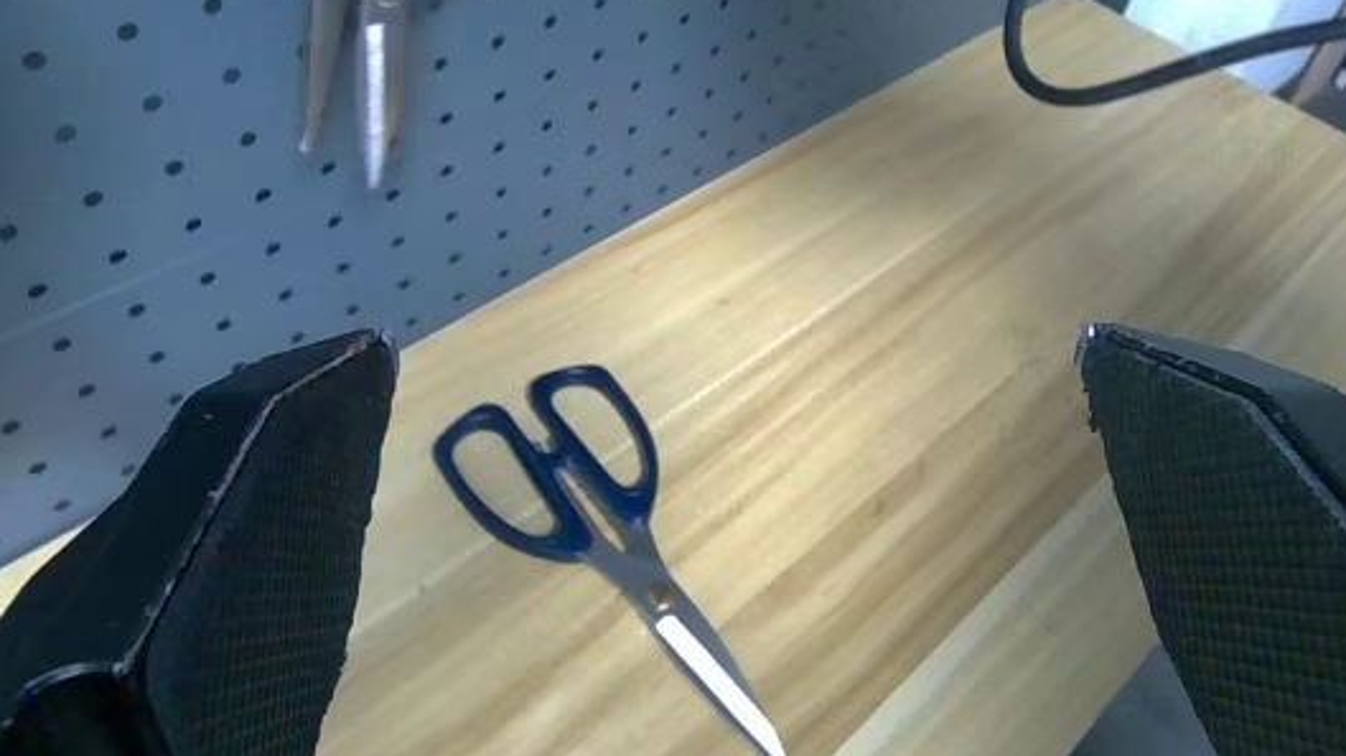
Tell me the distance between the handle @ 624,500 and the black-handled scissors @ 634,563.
Estimated: 2.7 centimetres.
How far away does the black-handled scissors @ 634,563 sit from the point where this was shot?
The camera is 36.7 centimetres from the black-handled scissors @ 634,563.
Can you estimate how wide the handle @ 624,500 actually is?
The handle @ 624,500: about 3.7 centimetres.
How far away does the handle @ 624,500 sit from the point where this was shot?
38.5 centimetres.
